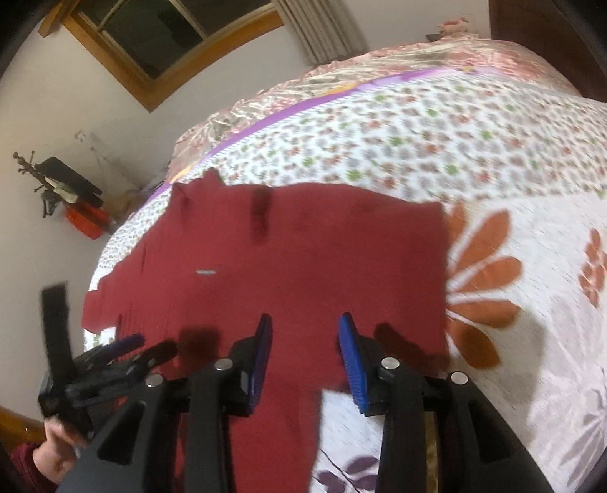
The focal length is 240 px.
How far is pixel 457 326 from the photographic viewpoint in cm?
15.1

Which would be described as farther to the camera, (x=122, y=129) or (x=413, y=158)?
(x=122, y=129)

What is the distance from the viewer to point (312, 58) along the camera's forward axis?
3.964 ft

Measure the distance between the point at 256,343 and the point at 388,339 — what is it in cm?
12.1

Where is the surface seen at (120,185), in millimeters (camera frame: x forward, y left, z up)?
(1973, 2034, 712)

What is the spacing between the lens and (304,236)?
228 millimetres

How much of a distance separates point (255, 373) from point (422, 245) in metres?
0.166

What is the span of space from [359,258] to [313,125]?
179 mm

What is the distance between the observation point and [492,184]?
6.43 inches

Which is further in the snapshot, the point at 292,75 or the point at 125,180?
the point at 125,180

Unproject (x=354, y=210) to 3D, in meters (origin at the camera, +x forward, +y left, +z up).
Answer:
(0.213, -0.047, 0.033)

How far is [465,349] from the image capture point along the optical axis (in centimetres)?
13.9

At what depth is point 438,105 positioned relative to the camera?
190mm

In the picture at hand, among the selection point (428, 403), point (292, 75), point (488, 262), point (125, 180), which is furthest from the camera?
point (125, 180)

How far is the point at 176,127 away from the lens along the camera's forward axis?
1788mm

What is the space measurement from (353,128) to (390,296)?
18.2 cm

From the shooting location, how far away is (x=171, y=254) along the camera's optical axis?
359 millimetres

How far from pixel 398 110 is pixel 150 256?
487 mm

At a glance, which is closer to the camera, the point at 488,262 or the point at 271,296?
the point at 488,262

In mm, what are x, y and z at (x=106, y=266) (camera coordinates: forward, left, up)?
(574, 647, -55)

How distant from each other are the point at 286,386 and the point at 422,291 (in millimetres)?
149

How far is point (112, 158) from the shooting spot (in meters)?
1.847

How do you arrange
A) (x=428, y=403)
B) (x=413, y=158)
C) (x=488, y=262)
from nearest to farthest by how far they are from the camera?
(x=428, y=403)
(x=488, y=262)
(x=413, y=158)
